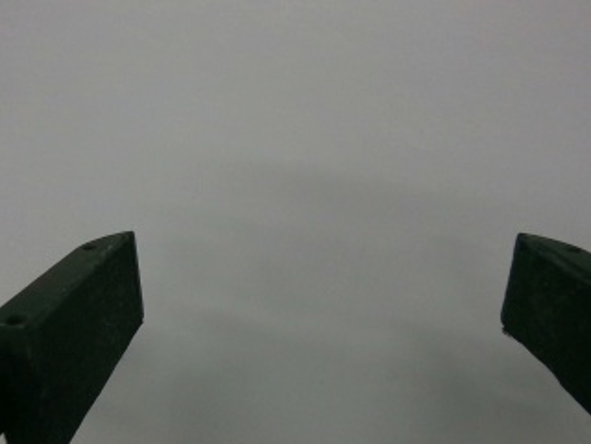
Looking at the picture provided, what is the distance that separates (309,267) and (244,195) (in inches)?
1.50

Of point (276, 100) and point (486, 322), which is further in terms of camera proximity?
point (276, 100)

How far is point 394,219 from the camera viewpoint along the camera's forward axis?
14.2 cm

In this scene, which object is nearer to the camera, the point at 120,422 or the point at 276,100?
the point at 120,422

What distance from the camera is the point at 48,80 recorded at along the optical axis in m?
0.190

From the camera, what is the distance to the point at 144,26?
0.224m

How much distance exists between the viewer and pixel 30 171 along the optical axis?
153mm

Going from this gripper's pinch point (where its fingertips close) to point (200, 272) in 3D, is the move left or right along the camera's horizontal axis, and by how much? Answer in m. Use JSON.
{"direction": "left", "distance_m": 0.036}

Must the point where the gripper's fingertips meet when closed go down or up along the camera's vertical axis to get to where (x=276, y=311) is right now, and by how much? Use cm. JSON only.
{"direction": "down", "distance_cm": 2.0}

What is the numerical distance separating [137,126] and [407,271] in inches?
4.91

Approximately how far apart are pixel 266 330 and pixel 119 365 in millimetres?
42

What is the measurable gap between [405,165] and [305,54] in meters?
0.090

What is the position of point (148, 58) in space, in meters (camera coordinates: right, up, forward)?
(-0.076, 0.084, 0.204)

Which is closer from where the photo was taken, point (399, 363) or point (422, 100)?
point (399, 363)

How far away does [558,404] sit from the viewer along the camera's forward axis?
10.6 cm

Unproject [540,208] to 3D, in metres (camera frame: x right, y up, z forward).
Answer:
(0.089, 0.005, 0.147)

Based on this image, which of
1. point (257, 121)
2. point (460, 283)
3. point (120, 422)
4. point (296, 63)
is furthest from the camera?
point (296, 63)

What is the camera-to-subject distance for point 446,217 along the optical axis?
0.143 meters

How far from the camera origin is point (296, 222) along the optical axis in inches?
5.54

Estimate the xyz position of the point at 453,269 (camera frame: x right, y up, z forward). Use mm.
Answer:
(51, -15, 131)

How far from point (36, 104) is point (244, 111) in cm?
9.5

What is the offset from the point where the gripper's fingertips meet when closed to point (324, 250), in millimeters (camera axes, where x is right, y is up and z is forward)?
(3, -3, 21)

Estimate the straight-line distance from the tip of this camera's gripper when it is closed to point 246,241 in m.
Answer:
0.032

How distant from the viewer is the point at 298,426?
3.98 inches

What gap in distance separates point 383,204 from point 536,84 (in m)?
0.115

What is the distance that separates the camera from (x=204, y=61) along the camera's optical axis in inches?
7.96

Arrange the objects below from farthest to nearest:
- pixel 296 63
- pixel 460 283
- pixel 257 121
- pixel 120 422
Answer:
1. pixel 296 63
2. pixel 257 121
3. pixel 460 283
4. pixel 120 422
